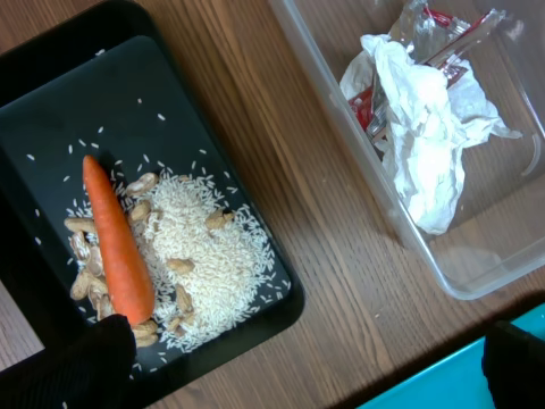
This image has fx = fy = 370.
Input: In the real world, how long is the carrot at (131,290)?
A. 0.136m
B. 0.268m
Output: A. 0.136m
